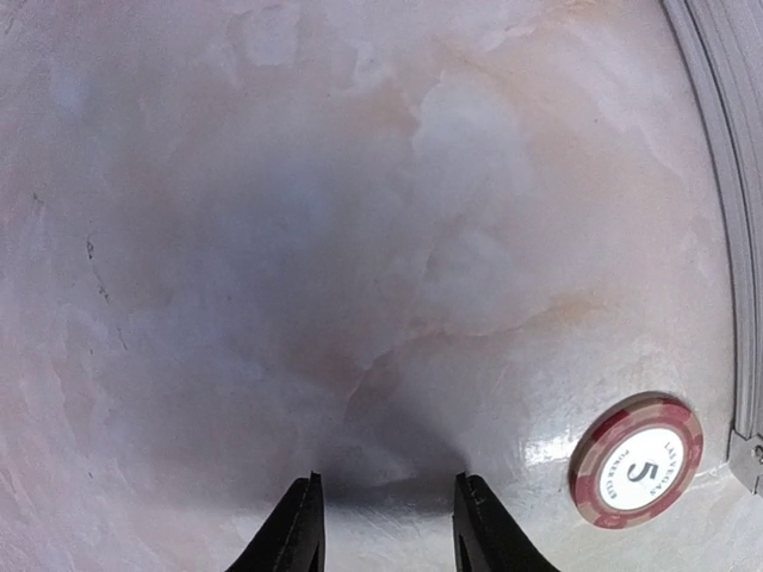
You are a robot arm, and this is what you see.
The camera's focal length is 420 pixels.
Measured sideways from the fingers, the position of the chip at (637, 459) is 6.4 centimetres right.
